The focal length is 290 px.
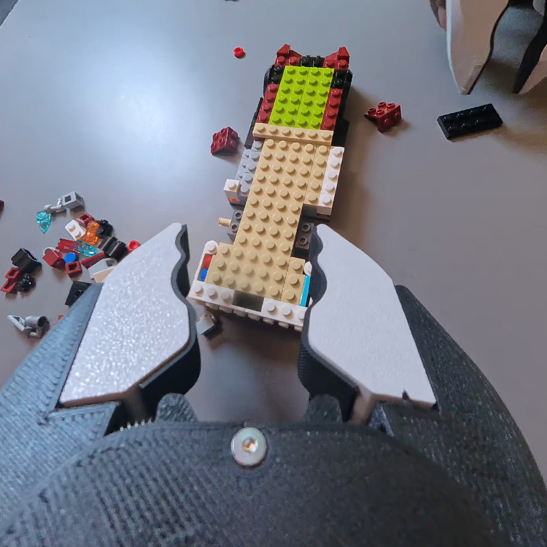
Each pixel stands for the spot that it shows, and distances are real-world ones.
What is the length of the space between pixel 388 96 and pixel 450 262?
12.1 cm

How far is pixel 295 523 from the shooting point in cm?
4.6

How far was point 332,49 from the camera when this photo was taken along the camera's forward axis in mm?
212

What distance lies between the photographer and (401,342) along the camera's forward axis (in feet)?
0.256

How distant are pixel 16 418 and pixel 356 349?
7.3 cm

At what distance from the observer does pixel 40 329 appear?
17.3 cm

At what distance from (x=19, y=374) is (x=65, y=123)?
0.801 feet

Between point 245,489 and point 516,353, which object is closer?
point 245,489

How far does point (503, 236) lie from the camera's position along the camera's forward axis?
16.9 cm

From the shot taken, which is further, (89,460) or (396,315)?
(396,315)

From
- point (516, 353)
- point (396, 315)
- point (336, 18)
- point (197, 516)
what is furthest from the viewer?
point (336, 18)

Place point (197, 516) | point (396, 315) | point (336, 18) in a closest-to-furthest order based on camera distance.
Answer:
point (197, 516)
point (396, 315)
point (336, 18)

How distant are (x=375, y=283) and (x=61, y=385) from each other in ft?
0.286

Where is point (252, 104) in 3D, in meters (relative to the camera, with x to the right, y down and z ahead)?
(-0.016, -0.128, 0.207)

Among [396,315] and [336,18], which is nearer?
[396,315]

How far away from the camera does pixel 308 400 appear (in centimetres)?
15.8

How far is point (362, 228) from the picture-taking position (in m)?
0.177

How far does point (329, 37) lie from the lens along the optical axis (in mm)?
216

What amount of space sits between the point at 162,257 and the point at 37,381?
0.162ft

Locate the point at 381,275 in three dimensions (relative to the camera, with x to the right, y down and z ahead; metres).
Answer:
(0.035, 0.000, 0.099)

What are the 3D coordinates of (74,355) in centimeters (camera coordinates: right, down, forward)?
(-4.7, 1.9, 6.7)

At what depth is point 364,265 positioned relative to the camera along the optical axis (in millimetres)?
103

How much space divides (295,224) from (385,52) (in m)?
0.160
